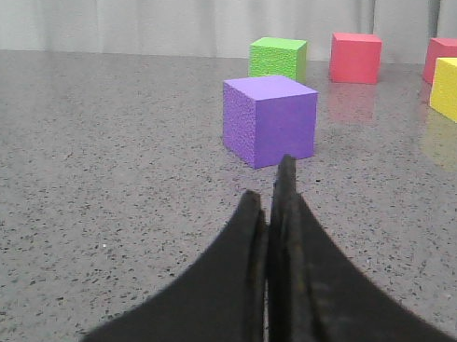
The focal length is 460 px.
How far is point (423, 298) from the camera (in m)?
0.241
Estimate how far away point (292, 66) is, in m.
0.549
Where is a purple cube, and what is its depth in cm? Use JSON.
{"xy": [269, 124], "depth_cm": 36.3}
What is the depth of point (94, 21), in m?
0.718
